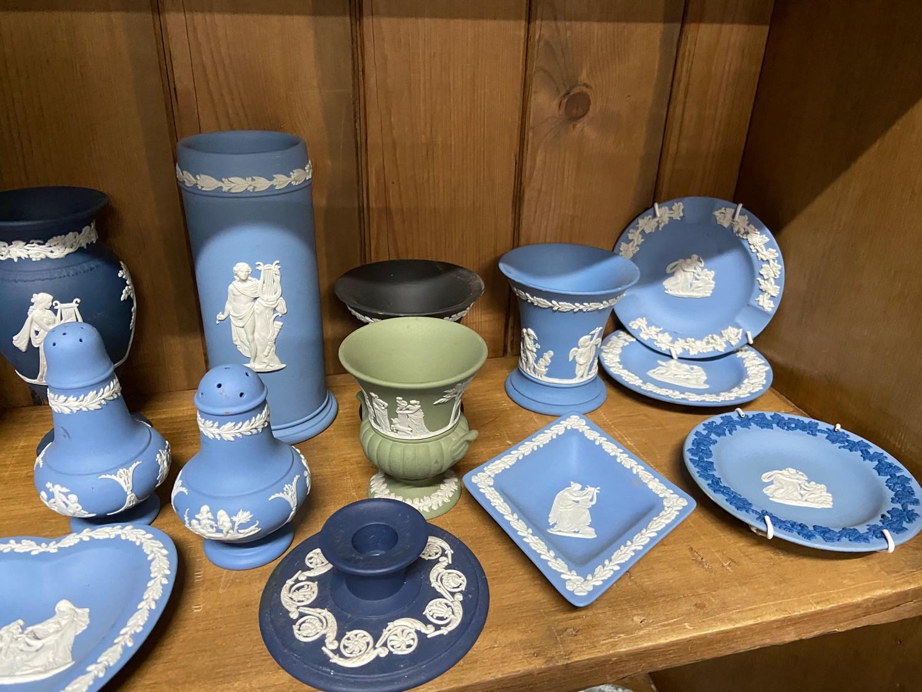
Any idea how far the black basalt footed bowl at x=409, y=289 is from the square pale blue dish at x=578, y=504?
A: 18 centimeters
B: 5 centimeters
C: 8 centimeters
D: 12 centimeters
A: 18 centimeters
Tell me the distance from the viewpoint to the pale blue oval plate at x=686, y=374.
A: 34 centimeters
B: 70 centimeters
B: 70 centimeters
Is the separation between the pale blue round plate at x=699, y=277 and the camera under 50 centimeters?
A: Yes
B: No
B: No
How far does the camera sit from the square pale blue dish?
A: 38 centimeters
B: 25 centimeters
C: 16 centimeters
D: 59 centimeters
D: 59 centimeters
